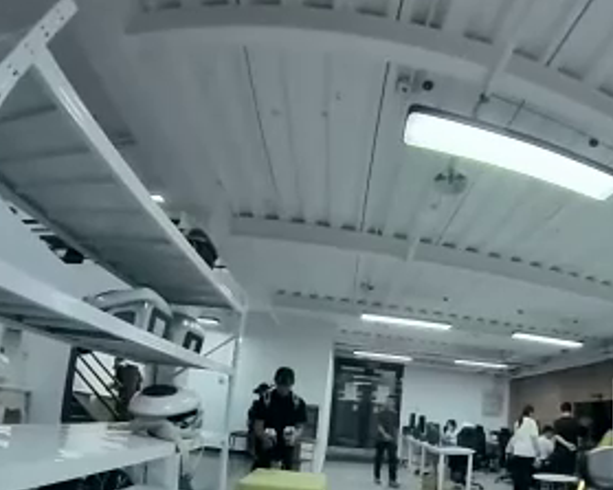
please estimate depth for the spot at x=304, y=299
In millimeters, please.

4817

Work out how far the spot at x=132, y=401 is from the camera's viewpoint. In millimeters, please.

1522

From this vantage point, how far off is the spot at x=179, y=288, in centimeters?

206.0

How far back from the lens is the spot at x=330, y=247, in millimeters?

3180

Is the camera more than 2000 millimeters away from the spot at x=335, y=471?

yes

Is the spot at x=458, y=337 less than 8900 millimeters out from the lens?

yes

